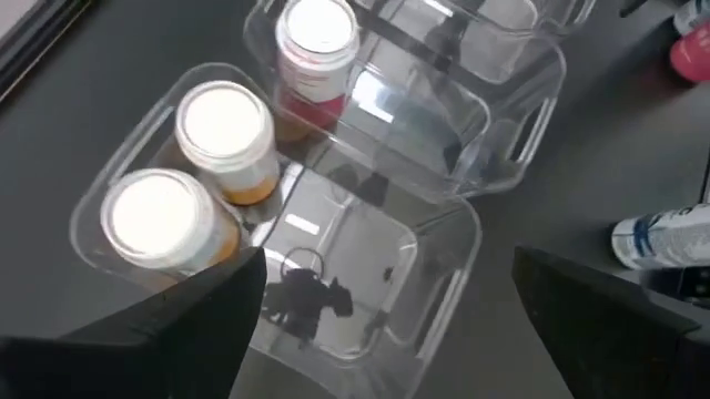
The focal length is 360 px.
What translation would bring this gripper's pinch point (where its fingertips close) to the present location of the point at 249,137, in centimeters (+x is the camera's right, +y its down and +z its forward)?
(-8.5, -6.4, 13.7)

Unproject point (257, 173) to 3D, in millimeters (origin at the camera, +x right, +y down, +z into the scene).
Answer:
(-79, -23, 283)

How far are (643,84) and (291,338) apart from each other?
55.2cm

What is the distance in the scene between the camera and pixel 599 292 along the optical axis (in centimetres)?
7.4

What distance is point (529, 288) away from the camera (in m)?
0.098

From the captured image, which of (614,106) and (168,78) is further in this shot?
(614,106)

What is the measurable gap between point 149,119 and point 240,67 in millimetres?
155

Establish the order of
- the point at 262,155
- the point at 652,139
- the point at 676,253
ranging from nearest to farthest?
the point at 262,155 < the point at 676,253 < the point at 652,139

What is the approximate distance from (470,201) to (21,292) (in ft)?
1.434

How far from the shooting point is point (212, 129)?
9.32 inches

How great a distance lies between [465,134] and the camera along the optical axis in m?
0.418

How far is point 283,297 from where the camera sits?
34.5cm

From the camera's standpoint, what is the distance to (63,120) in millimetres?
348

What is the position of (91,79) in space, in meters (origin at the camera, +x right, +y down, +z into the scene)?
(-0.271, -0.126, 0.361)

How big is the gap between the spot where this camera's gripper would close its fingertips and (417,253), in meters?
0.276

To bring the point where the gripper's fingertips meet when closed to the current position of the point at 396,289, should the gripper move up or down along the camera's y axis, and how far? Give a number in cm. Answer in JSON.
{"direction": "down", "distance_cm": 7.0}

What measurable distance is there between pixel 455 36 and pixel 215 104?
32.9 cm

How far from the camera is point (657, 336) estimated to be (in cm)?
6.2

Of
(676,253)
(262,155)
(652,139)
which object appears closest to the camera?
(262,155)

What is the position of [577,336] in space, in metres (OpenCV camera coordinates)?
(0.049, 0.030, 0.080)

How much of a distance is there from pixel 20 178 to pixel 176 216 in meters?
0.230

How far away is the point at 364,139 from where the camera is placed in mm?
396

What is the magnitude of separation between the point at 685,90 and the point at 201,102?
0.615 meters

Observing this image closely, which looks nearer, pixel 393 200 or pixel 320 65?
pixel 320 65

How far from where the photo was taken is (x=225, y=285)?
81mm

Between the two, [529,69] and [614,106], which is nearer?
[529,69]

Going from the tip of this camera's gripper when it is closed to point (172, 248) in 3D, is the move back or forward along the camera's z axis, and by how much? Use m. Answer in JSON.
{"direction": "forward", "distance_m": 0.104}
